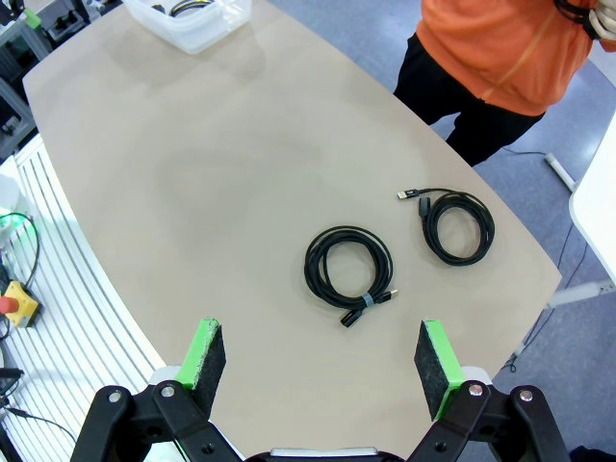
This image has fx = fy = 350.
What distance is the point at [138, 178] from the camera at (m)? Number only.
0.547
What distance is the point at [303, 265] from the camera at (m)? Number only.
0.517
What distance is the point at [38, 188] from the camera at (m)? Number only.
0.697
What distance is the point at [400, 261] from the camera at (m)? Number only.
0.524
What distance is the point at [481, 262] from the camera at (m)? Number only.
0.528
